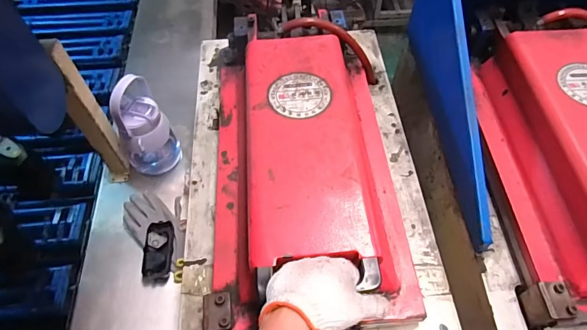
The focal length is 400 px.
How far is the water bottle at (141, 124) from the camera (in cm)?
82.5
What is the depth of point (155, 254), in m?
0.763
